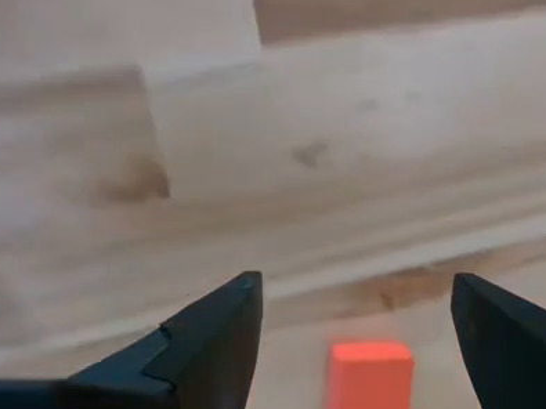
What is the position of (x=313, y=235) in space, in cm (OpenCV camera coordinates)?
(1.5, 1.2, 16.6)

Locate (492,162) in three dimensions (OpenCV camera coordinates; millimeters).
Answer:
(86, -17, 167)

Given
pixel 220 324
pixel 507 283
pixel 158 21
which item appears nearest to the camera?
pixel 220 324

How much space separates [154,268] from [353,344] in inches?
3.17

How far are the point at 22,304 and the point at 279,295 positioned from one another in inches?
3.45

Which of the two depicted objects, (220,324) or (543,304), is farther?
(543,304)

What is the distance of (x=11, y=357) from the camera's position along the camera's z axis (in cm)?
16.4

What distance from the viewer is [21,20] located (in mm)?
148

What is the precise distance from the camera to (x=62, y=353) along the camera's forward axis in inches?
6.49

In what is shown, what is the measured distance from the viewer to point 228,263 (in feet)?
0.541

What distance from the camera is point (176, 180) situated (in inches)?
6.25

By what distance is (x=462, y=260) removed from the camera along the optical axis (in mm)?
172

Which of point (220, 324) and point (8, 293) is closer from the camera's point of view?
point (220, 324)

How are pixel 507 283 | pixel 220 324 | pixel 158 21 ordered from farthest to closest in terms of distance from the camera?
pixel 507 283, pixel 158 21, pixel 220 324

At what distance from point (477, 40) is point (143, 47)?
0.118 m

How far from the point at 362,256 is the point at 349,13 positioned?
0.288ft

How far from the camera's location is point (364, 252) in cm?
16.8

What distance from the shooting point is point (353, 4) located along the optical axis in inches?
6.08

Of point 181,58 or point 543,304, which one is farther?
point 543,304

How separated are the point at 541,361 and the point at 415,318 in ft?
0.368

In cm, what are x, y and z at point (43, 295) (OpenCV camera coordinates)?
(-7.8, 3.1, 16.1)

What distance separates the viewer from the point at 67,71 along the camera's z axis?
0.151m

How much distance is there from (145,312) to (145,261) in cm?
1.9
